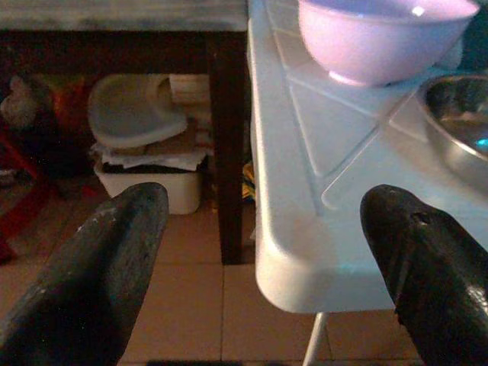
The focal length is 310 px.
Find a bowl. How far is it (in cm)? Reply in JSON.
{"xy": [370, 42], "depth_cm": 22.5}
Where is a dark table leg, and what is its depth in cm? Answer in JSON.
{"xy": [226, 47], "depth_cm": 47.3}
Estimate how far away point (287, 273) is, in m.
0.147
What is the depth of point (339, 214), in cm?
16.4
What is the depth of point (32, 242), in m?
0.998
